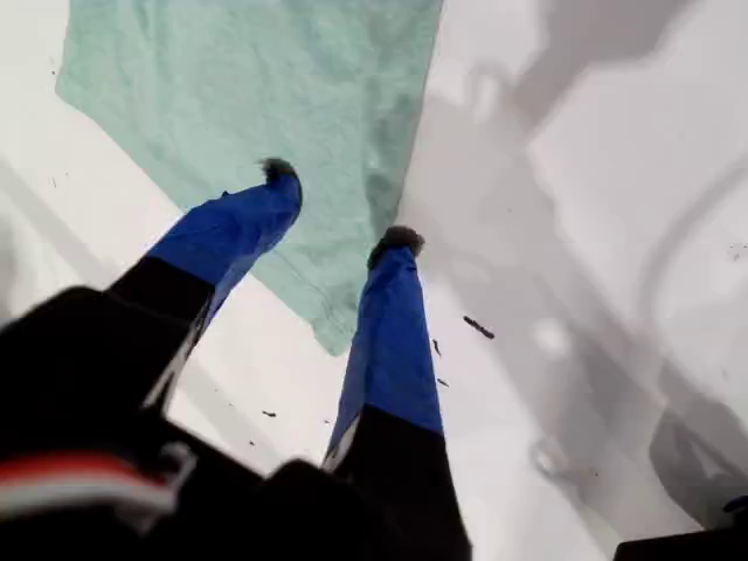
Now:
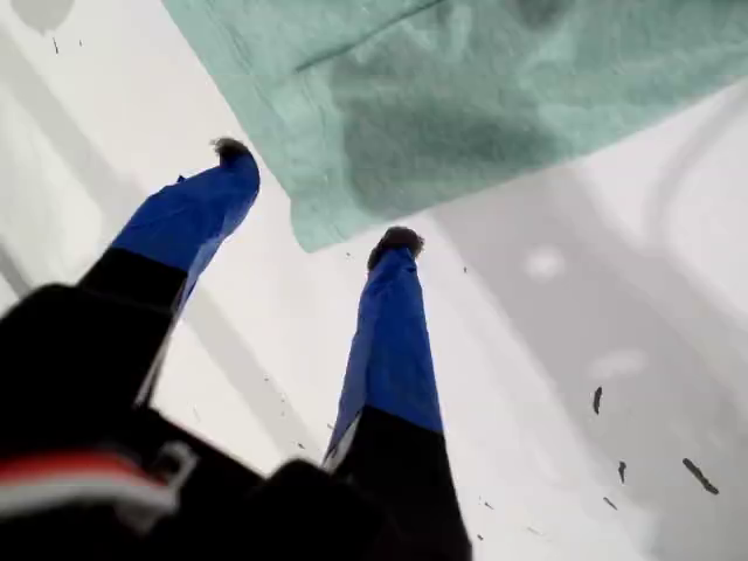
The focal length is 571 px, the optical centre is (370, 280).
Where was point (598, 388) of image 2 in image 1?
hidden
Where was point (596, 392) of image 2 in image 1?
hidden
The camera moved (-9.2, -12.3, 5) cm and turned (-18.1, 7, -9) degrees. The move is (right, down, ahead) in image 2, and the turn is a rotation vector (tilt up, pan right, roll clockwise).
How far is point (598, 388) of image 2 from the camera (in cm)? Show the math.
Same point in image 1: hidden, so can't triangulate
Depth by eye: about 19.7 cm
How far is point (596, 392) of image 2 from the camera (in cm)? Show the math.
Same point in image 1: hidden, so can't triangulate
Depth by eye: about 19.8 cm
